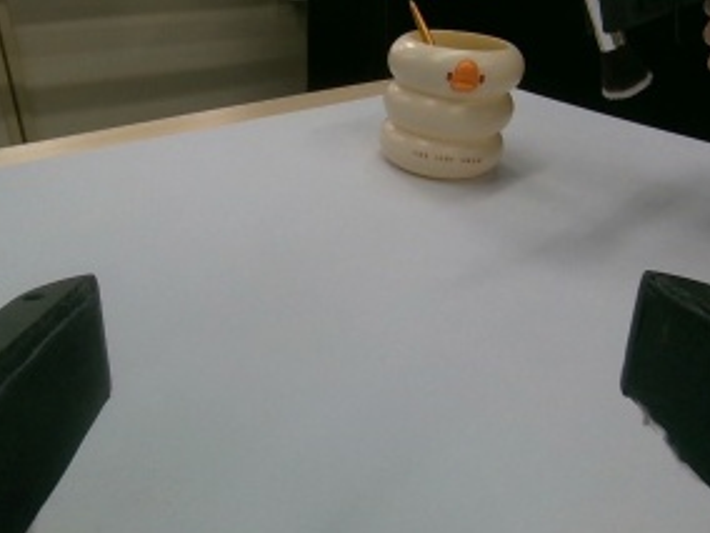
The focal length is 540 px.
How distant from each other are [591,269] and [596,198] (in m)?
0.11

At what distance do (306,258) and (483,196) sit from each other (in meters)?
0.17

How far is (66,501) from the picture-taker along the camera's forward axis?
17.9 centimetres

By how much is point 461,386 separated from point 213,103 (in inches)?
65.43

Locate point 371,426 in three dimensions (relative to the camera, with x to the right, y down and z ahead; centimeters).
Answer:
(0.6, 6.5, 22.2)

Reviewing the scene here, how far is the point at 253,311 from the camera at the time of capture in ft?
0.91

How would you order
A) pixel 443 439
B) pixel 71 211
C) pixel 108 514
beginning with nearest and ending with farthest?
pixel 108 514, pixel 443 439, pixel 71 211

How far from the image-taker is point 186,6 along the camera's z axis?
1.52m

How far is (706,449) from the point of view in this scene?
0.08 m

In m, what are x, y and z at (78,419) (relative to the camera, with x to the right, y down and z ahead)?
(-0.040, 0.022, 0.075)

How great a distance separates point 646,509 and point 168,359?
0.20 metres

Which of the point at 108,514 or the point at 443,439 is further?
the point at 443,439

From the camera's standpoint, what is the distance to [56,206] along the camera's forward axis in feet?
1.13

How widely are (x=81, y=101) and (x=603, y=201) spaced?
4.682 feet

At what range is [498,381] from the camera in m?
0.25

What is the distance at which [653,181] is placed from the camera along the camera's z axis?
474 mm

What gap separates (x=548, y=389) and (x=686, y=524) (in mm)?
69

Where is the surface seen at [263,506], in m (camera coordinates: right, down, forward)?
(-0.032, 0.083, 0.187)

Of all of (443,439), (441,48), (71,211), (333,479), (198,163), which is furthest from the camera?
(198,163)

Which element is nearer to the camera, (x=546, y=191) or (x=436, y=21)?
(x=546, y=191)

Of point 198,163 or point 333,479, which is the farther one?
point 198,163

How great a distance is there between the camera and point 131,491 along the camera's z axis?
0.18 metres

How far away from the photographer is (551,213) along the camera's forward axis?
406mm
